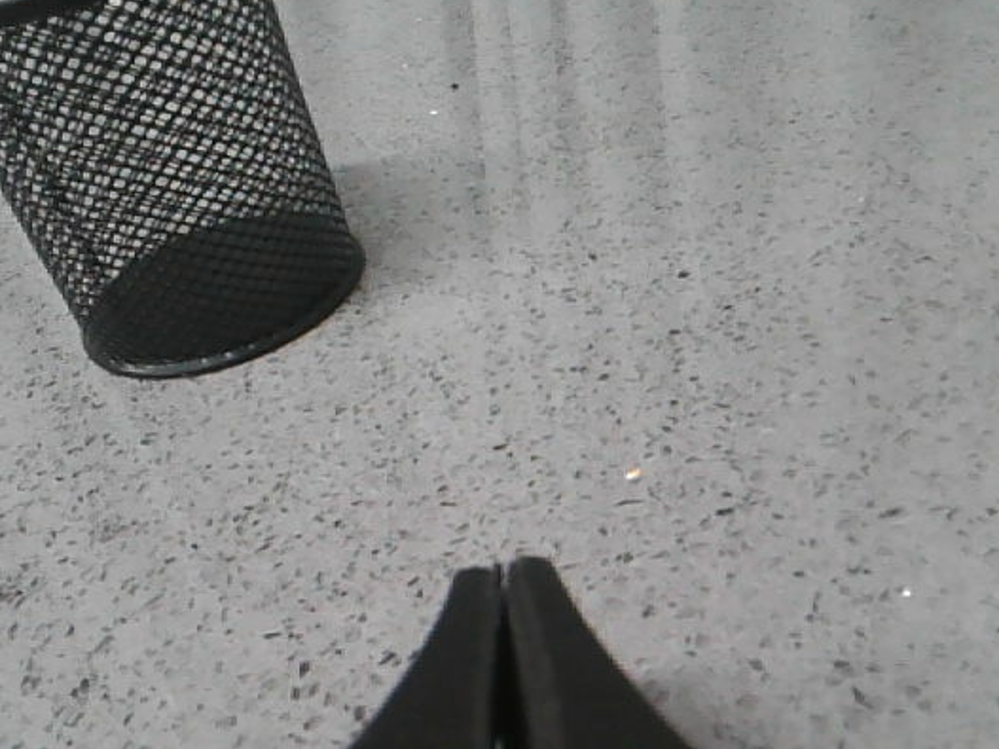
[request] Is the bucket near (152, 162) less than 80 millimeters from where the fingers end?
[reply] no
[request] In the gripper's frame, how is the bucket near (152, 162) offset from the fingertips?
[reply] 82 millimeters to the left; 42 millimeters up; 126 millimeters forward
